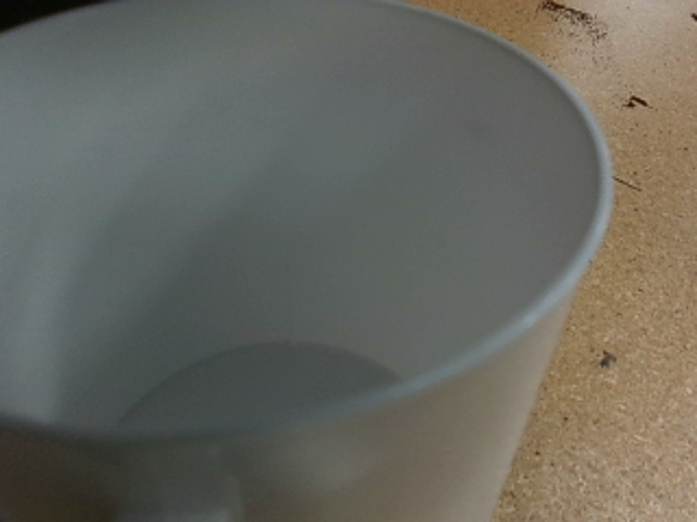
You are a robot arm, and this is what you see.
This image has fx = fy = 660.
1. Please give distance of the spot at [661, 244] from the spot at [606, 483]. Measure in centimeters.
13.1 centimeters
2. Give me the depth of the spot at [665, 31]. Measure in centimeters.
48.3 centimeters
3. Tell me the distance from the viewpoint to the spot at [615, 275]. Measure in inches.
10.8 inches
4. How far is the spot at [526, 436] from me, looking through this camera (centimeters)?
21.3 centimeters
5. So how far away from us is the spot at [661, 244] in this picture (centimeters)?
29.4 centimeters
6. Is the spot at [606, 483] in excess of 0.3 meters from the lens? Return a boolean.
false
